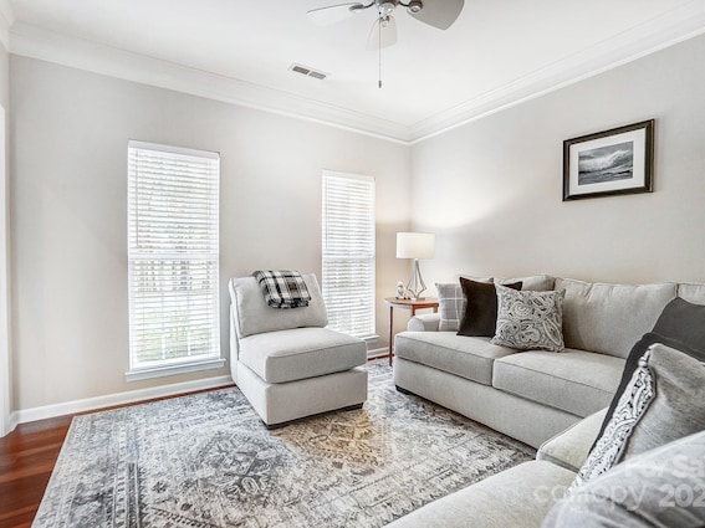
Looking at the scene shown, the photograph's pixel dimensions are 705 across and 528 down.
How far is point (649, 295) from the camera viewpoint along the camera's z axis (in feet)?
7.79

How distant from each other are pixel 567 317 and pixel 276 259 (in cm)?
262

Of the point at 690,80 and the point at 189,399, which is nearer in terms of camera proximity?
the point at 690,80

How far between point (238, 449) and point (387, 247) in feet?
9.48

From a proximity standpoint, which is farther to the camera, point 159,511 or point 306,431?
point 306,431

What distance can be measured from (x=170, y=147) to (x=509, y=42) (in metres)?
2.87

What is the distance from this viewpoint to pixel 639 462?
1.64 ft

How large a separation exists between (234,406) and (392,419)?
1.26 metres

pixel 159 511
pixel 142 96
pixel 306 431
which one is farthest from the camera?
pixel 142 96

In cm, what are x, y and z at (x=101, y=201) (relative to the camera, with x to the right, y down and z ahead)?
(-200, -49, 296)

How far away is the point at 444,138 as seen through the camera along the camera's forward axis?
4.28m

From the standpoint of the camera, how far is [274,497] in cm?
185

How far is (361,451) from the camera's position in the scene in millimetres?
2267

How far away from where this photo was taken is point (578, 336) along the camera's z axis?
2.65 meters

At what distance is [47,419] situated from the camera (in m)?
2.77

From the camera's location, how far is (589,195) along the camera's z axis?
298 cm

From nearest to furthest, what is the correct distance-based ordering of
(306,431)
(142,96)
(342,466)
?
1. (342,466)
2. (306,431)
3. (142,96)

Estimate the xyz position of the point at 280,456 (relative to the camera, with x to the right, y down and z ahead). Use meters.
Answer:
(-0.43, 1.16, 2.22)

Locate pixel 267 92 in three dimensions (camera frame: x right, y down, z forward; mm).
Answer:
(-826, -1678, 3621)

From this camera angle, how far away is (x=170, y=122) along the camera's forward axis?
3.21 meters

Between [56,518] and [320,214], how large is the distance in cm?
306

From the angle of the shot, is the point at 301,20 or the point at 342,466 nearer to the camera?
the point at 342,466

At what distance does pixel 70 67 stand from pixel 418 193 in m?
3.54
